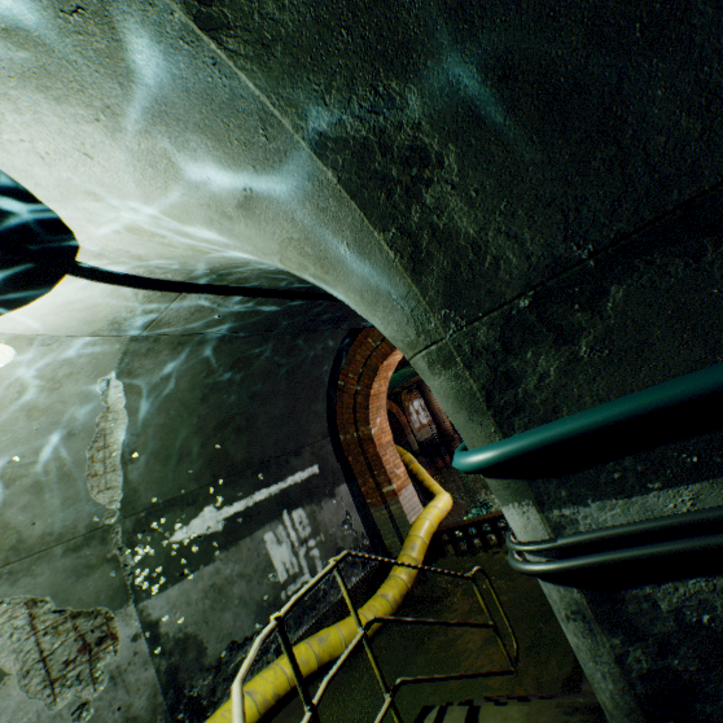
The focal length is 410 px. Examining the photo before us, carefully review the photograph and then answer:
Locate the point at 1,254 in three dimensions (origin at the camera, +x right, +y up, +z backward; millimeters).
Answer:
(-2061, 611, -2400)

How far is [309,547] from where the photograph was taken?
22.4 feet

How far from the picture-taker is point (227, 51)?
155cm

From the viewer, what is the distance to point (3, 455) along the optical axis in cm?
384

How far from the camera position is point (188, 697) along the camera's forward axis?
4.66 metres

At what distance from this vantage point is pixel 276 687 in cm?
493

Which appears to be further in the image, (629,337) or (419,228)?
(419,228)

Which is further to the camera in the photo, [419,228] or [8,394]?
[8,394]

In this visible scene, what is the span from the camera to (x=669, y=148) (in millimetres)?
1417

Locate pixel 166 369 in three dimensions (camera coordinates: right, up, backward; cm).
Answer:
(-231, -10, -492)

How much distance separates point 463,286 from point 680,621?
66.4 inches

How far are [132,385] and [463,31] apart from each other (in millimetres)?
4581

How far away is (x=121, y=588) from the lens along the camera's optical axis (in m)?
4.61

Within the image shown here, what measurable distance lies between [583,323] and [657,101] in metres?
0.78

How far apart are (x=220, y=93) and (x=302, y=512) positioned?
21.3ft

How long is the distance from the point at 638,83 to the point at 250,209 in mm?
1615

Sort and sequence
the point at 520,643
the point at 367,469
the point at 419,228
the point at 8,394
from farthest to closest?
the point at 367,469, the point at 520,643, the point at 8,394, the point at 419,228

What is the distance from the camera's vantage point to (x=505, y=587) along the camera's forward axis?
246 inches

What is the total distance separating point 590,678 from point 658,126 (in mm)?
2412

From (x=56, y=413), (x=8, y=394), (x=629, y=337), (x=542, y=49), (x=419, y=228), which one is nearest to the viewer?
(x=542, y=49)

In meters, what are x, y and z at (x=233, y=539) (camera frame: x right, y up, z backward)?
(-1.82, -2.54, -5.87)

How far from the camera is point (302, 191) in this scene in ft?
6.27

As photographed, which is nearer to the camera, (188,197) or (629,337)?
(629,337)
